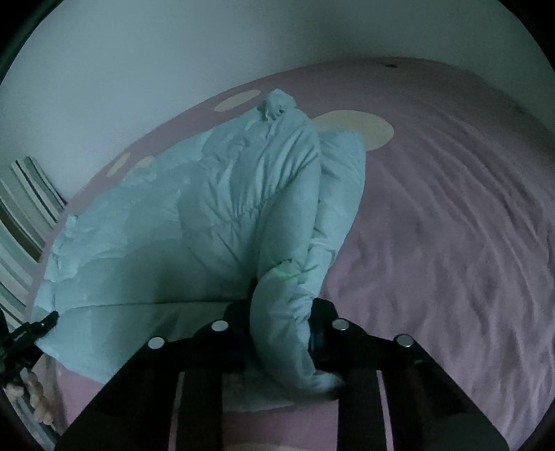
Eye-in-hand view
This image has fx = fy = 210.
1. Can you tell how far the jacket at (207,207) is from the camera? Round it.
Around 17 cm
2. The point at (414,190) or the point at (257,416), which one's closer?
The point at (257,416)
3. From the camera, how far is the point at (324,221)? Round it.
Around 12 cm
4. The point at (158,232) — depth? Round it.
Around 18 cm
